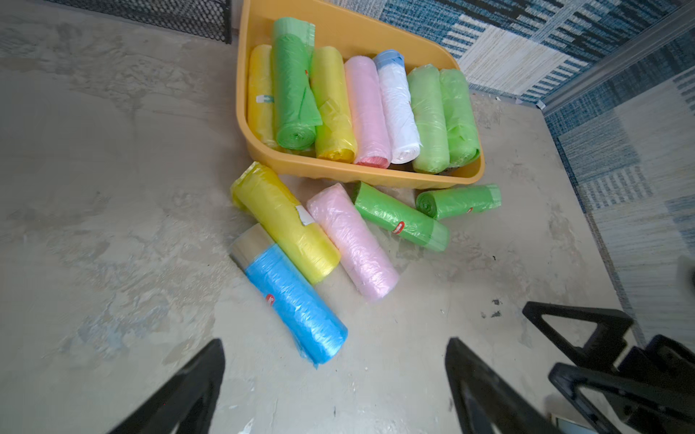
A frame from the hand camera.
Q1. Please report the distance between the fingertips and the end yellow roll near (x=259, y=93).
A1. About 27.6 cm straight-line.

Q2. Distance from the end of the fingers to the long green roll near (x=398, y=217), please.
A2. Roughly 23.6 cm.

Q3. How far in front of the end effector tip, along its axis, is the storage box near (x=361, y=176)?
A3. That'd be 21.2 cm.

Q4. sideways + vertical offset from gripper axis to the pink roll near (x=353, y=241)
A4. Go 2.0 cm right and 6.5 cm down.

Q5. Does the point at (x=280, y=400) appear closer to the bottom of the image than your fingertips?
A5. Yes.

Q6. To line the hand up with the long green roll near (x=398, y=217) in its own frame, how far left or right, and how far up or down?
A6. You'd move 8.0 cm right and 6.0 cm down.

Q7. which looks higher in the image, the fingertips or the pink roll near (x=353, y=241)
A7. The pink roll near (x=353, y=241) is higher in the image.

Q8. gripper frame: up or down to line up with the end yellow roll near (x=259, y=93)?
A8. Shift up.

